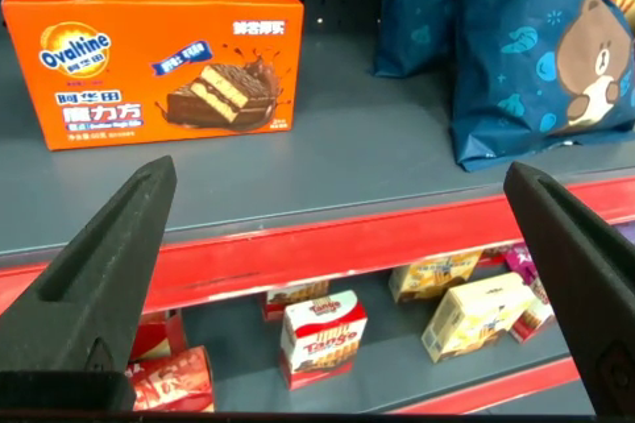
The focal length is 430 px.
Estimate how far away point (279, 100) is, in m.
0.328
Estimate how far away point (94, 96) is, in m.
0.286
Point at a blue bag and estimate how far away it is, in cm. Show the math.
Pixel: (540, 46)
Edge pixels: (459, 60), (633, 53)
Apparent span = sqrt((633 - 459)^2 + (60 - 53)^2) = 174 px
Actual span ≈ 13.0 cm
Distance from the camera = focal length * actual span / apparent span = 430 * 13.0 / 174 = 32.1 cm
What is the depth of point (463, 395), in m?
0.628
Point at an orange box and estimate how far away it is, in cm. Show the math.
Pixel: (150, 61)
Edge pixels: (20, 65), (298, 65)
Apparent span = 298 - 20 = 278 px
Actual span ≈ 17.5 cm
Distance from the camera = focal length * actual span / apparent span = 430 * 17.5 / 278 = 27.1 cm
